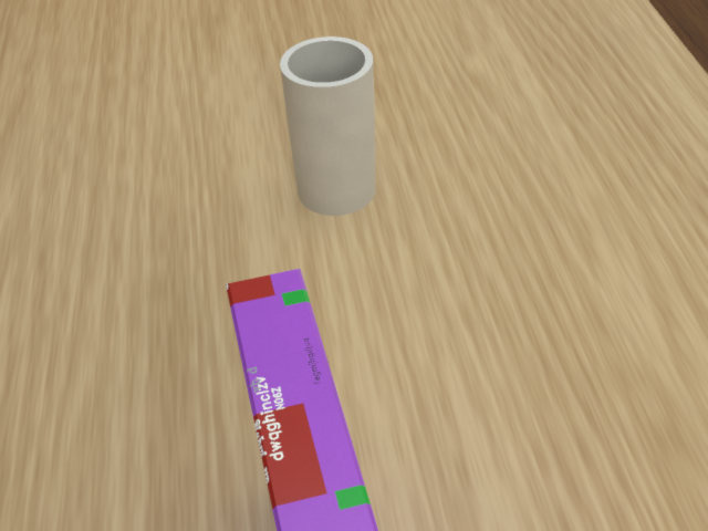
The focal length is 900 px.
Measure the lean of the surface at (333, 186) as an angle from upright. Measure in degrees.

1

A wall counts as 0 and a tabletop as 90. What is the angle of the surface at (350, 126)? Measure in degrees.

1

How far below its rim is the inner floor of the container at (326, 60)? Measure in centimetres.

5.4

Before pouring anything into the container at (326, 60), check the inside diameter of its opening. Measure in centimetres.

2.7

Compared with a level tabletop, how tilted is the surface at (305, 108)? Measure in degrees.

90

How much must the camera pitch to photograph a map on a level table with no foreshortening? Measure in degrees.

46

